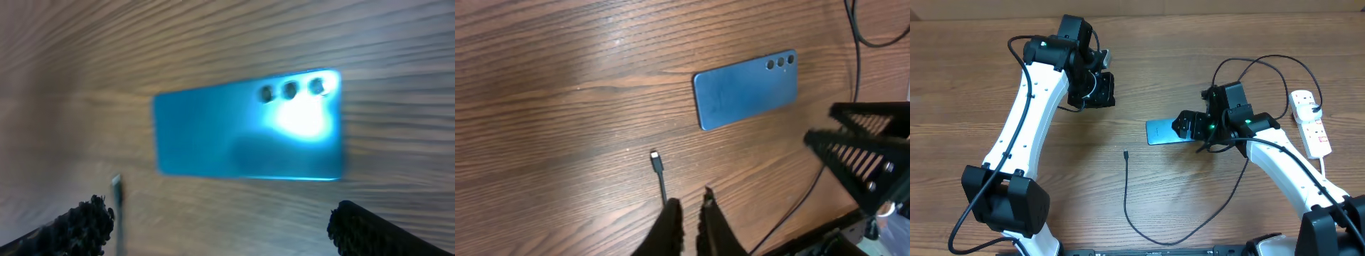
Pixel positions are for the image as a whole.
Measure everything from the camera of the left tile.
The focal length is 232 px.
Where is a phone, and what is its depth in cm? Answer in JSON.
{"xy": [248, 131], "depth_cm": 17.5}
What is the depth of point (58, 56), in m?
0.283
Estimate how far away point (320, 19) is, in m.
0.154
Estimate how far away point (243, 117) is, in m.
0.176
